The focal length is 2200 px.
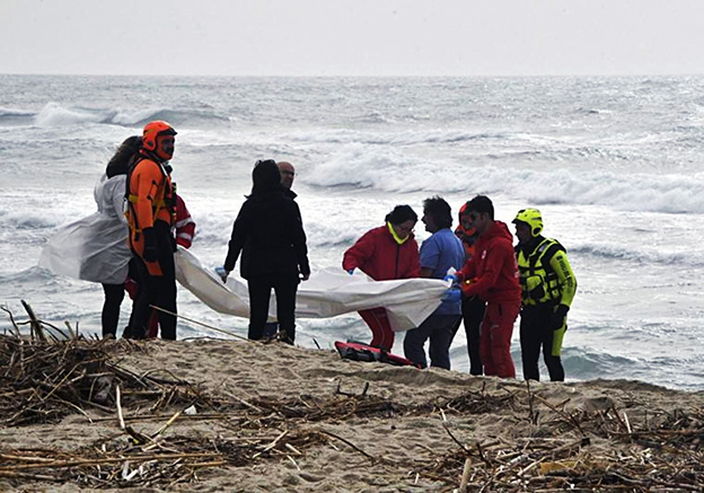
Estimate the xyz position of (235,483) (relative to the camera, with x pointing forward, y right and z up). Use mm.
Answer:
(8508, -451, -915)

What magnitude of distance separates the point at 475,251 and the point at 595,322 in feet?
34.2

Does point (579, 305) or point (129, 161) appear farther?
point (579, 305)

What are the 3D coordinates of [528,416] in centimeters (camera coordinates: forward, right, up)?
(1102, 88, -85)

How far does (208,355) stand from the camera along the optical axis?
14.7 m

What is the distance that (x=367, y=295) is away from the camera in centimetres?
1728

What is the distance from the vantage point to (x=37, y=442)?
9.57 metres

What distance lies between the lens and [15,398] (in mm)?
11039

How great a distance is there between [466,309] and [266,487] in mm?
8667

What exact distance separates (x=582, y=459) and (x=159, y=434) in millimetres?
2204

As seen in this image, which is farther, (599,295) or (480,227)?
(599,295)

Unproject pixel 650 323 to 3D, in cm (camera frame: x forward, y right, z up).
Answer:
(2597, 352, -90)

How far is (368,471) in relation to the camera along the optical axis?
902cm

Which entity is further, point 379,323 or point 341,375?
point 379,323

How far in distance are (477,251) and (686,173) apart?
4578cm

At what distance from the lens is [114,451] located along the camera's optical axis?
9055mm

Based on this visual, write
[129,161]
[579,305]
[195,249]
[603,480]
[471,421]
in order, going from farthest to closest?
[195,249] → [579,305] → [129,161] → [471,421] → [603,480]

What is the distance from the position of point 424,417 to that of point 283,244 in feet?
17.7

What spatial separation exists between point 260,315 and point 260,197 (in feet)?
3.64

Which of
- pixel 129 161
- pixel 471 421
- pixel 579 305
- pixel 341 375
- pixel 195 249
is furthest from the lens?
pixel 195 249

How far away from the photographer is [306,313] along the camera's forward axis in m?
18.0

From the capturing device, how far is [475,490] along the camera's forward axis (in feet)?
25.9

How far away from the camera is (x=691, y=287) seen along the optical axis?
3089 centimetres
